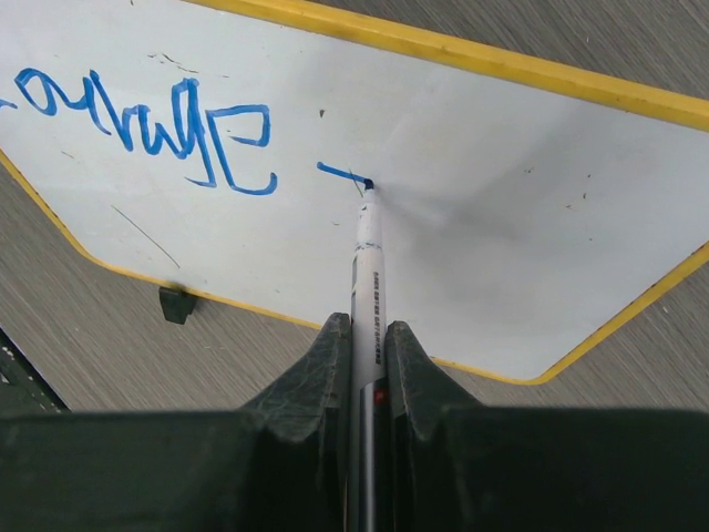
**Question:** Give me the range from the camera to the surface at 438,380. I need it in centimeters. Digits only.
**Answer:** 9.3

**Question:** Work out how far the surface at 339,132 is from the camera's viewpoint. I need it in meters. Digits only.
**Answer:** 0.160

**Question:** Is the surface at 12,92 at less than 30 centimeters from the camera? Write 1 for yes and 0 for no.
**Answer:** 1

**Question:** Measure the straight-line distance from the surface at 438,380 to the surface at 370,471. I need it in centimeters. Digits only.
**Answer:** 2.3

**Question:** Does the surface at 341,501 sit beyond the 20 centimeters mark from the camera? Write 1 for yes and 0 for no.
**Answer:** 0

